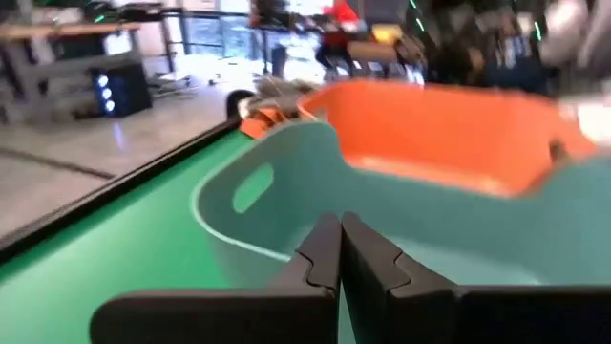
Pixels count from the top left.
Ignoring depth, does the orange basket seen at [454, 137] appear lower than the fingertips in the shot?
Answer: no
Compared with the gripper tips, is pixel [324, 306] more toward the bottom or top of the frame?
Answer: bottom
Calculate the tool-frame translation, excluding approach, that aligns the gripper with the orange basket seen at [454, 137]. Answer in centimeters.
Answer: right 19.2, down 4.1
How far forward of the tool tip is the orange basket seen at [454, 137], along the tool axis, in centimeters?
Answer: 32.5
